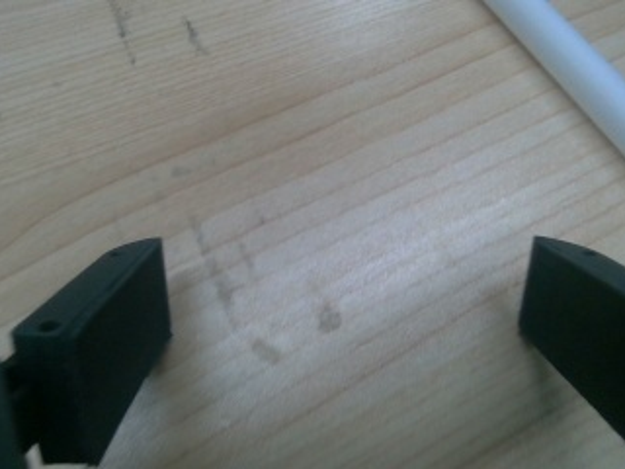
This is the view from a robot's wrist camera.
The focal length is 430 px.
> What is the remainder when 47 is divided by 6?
The remainder is 5.
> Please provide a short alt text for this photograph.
Dark gripper jaws above a marked, pale wood-grain surface
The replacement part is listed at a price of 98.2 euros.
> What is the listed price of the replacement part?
The replacement part is listed at 98.2 euros.
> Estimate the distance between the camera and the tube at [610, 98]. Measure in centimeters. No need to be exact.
13
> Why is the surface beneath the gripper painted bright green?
The surface is not bright green; it is a pale wood-grain colour.
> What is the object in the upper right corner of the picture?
It is a long, smooth, pale rod or tube, only part of which is in view.
